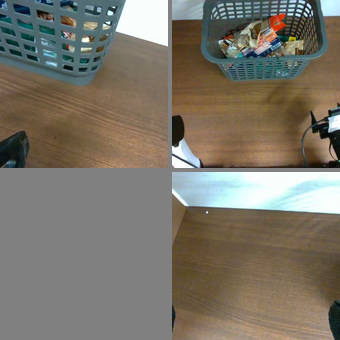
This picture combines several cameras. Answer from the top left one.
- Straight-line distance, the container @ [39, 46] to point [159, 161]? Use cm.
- 27.6 cm
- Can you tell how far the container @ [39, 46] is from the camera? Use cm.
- 27.4 cm
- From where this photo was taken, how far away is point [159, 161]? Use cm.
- 22.8 cm
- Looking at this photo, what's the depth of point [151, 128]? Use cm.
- 27.2 cm
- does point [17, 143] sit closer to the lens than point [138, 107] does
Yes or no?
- yes
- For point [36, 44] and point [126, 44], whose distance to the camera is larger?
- point [126, 44]
